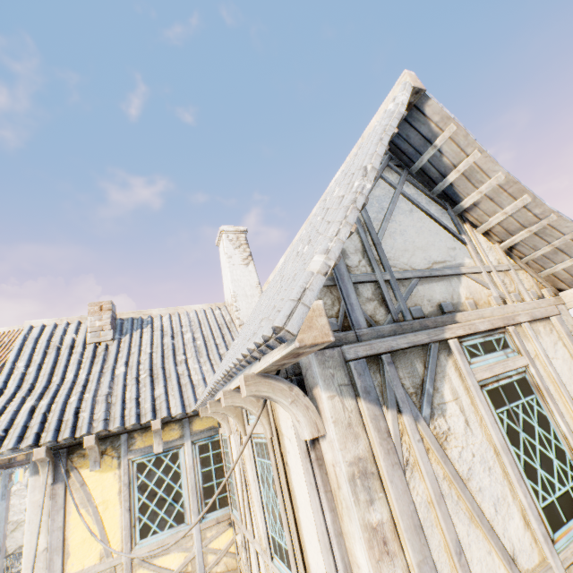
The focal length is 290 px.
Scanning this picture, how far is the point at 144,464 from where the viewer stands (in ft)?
17.2

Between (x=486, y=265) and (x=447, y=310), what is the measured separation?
1.26m

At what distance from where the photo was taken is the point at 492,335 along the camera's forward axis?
3182 mm

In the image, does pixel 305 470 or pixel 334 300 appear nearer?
pixel 305 470

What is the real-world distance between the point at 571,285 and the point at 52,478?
8.50 meters

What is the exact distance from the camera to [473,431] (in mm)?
2539

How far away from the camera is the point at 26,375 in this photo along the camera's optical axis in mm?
5816

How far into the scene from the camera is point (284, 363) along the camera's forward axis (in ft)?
6.44

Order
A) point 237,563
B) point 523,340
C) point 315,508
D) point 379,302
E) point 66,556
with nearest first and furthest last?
1. point 315,508
2. point 379,302
3. point 523,340
4. point 66,556
5. point 237,563

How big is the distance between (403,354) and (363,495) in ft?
3.87

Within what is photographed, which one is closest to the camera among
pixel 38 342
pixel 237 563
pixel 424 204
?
pixel 424 204

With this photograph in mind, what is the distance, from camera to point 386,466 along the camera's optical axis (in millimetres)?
2090

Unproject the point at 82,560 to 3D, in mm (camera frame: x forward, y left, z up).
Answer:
(4465, 3174, -4276)

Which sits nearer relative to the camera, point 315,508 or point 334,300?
point 315,508

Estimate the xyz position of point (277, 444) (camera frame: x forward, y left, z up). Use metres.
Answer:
(2.78, 0.08, -1.53)

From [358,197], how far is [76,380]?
6.58 m

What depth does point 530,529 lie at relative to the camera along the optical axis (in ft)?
7.62

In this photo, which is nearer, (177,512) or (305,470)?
(305,470)

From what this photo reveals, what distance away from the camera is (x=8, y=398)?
17.0 feet

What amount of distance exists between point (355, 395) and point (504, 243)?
11.5 ft

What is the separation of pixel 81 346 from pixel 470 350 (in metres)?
7.72

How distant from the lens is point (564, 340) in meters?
3.60

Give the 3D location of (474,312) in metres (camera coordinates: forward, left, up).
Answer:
(3.34, -2.20, -0.30)
